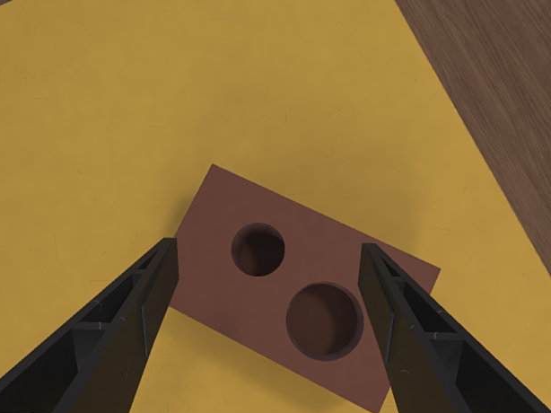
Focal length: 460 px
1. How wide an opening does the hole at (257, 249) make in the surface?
approximately 1.3 in
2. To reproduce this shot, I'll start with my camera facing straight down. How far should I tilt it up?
approximately 12°
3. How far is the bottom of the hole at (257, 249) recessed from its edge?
approximately 1.7 in
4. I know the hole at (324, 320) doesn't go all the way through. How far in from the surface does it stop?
approximately 1.3 in
